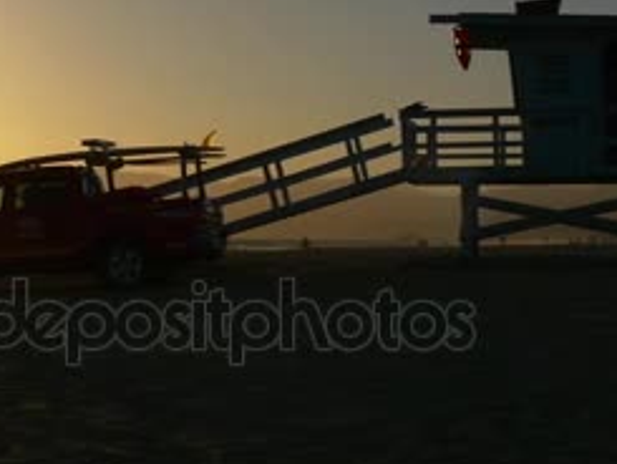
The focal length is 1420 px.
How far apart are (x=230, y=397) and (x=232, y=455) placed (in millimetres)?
2407

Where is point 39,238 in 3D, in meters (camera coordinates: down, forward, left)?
(0.10, 22.01, 4.22)

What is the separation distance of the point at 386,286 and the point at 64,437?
43.7ft

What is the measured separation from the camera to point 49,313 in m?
18.6

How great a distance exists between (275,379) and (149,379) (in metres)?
1.06

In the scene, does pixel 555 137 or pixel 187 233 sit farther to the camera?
pixel 555 137

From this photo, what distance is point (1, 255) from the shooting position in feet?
72.1

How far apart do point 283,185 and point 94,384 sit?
15.7 meters

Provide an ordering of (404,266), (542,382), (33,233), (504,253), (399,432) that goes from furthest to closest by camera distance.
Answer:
(504,253), (404,266), (33,233), (542,382), (399,432)

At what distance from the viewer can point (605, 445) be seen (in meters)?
8.66

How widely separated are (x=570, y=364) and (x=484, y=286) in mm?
9766

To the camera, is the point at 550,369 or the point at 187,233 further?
the point at 187,233

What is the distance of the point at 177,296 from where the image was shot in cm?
2090

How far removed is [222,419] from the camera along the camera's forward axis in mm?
9750

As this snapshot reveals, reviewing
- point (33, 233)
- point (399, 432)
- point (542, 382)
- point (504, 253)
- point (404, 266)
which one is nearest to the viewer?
point (399, 432)

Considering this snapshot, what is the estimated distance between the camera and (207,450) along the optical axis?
8.60 m

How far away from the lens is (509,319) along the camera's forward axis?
56.1 ft

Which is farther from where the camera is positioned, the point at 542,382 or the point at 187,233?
the point at 187,233

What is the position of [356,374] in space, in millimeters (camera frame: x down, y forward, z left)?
(1205, 12131, -401)

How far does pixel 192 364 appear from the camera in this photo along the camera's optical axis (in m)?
13.0

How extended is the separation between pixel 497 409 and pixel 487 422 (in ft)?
1.83

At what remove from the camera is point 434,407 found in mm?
10250

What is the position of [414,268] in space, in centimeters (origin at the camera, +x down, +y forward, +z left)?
(69, 2715, -200)
